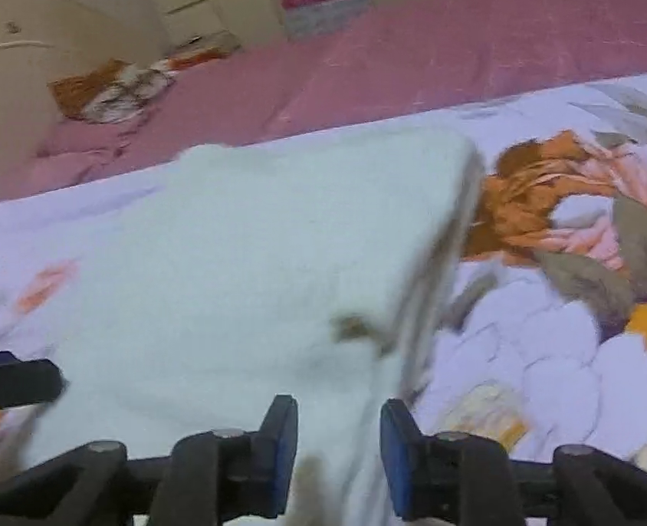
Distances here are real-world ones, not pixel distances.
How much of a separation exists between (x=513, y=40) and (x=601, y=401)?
1138 mm

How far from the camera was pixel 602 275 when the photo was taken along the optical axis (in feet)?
0.71

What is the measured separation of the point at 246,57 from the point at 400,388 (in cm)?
189.5

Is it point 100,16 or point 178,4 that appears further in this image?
point 178,4

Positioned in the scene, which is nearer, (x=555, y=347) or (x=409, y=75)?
(x=555, y=347)

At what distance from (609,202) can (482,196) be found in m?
0.07

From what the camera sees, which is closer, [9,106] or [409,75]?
[409,75]

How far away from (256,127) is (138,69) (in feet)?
2.99

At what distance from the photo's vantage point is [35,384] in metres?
0.22

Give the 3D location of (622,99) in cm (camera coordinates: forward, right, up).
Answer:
(31.3, 18.7, 10.5)

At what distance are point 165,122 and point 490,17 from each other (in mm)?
955

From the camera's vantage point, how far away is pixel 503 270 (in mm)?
243

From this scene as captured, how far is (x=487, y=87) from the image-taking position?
963mm

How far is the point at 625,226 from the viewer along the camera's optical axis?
232mm

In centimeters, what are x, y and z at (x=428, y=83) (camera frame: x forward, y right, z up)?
(106.6, 20.5, 35.4)

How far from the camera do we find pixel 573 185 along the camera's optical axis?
0.27 m

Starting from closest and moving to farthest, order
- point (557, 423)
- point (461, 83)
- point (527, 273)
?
point (557, 423), point (527, 273), point (461, 83)

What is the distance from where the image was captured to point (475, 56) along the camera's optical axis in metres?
1.11

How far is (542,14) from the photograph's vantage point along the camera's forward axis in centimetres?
123.3

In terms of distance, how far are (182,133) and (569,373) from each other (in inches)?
55.18

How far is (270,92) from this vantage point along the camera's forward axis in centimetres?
146.6

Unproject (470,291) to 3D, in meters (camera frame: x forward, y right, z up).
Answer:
(0.241, 0.064, -0.012)

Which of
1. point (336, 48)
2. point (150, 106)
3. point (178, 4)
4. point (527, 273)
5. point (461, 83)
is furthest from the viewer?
point (178, 4)
